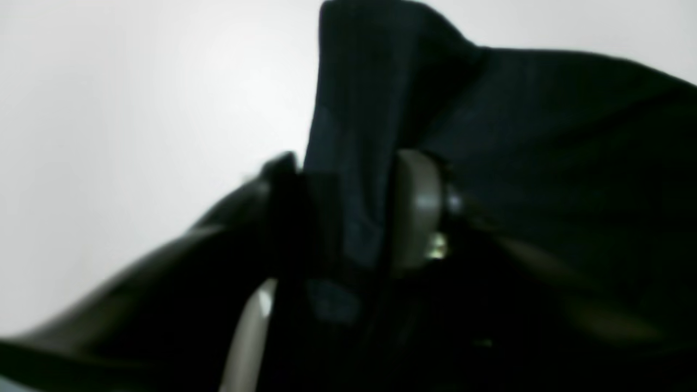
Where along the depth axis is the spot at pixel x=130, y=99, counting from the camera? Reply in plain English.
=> Estimated at 112 millimeters.
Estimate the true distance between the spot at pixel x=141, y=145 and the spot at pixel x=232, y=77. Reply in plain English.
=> Roughly 43 millimeters in a straight line.
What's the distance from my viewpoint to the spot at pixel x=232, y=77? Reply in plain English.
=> Close to 115 millimeters.
